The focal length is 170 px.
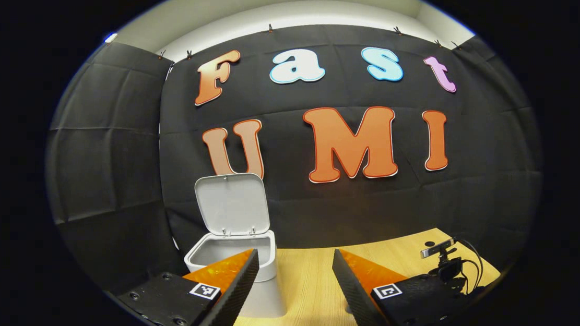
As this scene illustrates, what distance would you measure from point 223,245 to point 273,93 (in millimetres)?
746

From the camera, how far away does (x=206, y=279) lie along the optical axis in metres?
0.075

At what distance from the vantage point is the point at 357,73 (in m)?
0.634

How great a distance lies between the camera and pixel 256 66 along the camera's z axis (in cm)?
73.3

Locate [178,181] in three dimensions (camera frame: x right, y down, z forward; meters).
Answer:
(-0.616, 0.106, 0.772)

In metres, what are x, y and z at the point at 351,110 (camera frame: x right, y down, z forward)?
(0.260, -0.260, 0.652)

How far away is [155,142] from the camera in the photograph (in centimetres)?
74.1

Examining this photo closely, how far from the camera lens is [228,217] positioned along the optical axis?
1.579 ft

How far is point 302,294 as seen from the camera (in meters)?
0.428

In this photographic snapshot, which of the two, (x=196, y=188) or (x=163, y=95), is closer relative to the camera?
(x=196, y=188)

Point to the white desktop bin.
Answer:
[264,295]

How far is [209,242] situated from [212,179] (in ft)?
0.782

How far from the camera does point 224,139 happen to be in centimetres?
77.4

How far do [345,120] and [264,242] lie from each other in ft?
2.020

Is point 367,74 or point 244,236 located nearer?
point 244,236

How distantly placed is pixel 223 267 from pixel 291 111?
27.92 inches

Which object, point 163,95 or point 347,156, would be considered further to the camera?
point 163,95

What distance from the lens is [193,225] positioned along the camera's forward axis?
767 mm
